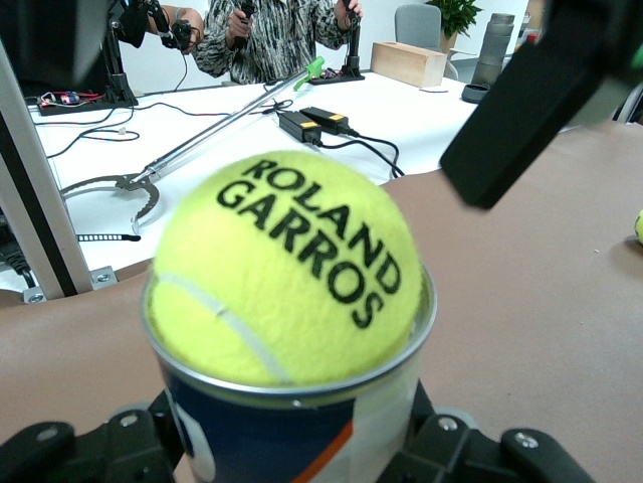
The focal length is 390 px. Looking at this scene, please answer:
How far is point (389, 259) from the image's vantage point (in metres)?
0.089

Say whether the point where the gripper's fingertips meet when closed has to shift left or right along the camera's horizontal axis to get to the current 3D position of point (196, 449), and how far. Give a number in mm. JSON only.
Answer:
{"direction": "left", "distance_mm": 24}

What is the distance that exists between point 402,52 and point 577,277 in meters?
0.957

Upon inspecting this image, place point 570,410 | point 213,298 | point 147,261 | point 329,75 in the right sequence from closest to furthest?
point 213,298, point 570,410, point 147,261, point 329,75

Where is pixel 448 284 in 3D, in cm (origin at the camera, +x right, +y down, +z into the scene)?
(13.5, 4.2, 42.3)

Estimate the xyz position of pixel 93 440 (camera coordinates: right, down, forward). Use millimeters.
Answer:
(-64, 54, 107)

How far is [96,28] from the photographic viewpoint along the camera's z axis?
0.489 ft

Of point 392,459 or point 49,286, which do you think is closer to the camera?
point 392,459

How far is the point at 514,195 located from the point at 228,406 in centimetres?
61.8

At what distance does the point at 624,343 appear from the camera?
14.44 inches

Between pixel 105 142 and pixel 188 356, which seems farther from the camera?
pixel 105 142

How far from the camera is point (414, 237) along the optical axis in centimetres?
49.0

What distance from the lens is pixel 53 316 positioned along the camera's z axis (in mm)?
340

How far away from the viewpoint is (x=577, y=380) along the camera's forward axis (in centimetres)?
32.9

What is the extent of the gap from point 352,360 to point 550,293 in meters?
0.414

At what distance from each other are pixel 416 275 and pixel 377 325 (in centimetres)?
1.7

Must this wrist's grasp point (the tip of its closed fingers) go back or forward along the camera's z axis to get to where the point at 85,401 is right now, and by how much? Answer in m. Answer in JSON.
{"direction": "forward", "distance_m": 0.119}

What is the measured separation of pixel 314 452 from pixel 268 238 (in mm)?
54

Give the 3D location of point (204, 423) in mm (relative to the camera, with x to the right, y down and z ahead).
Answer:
(-29, 43, 93)

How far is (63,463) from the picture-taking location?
9.9 cm

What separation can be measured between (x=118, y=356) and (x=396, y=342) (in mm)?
299

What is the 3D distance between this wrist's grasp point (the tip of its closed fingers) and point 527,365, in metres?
0.261

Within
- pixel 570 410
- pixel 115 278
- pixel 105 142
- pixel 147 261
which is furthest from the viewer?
pixel 105 142

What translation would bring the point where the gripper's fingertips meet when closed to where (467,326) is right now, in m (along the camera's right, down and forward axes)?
(0.148, 0.015, 0.210)

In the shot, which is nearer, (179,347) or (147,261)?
(179,347)

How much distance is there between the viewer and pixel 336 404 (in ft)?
0.281

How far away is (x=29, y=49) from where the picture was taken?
5.59 inches
